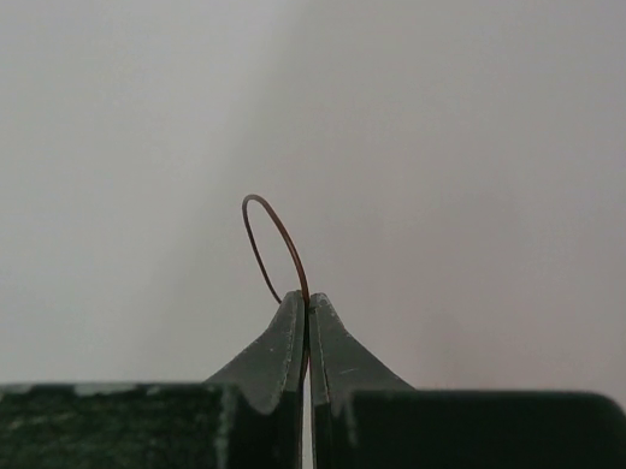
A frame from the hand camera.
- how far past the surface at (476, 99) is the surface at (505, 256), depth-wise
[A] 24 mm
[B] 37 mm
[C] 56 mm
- [C]
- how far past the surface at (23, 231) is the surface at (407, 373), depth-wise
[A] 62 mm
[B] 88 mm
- [A]
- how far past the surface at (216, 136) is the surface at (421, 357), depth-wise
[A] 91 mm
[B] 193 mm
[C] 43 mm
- [A]
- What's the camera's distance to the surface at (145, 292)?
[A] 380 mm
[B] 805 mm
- [A]
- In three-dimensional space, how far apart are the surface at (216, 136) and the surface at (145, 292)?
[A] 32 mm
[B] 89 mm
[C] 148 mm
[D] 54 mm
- [C]
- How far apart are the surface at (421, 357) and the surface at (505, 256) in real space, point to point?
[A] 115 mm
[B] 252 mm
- [A]
